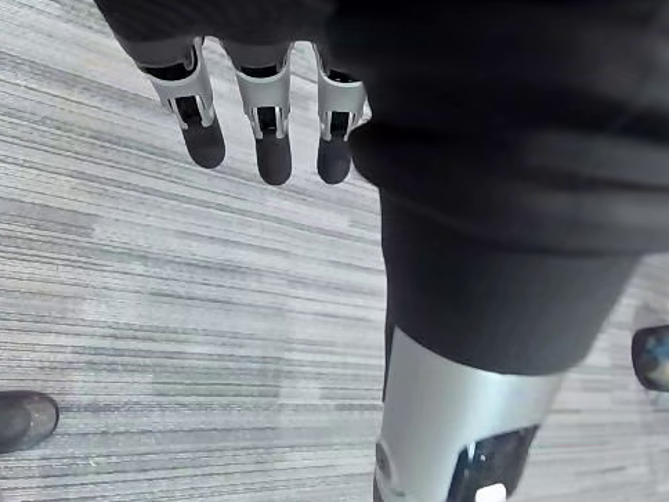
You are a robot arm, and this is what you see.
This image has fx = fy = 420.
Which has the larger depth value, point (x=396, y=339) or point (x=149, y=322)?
Point (x=149, y=322).

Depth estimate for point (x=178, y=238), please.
Roughly 0.591 meters.

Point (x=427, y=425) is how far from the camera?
Roughly 0.067 meters.

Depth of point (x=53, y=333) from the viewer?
Roughly 0.515 meters.

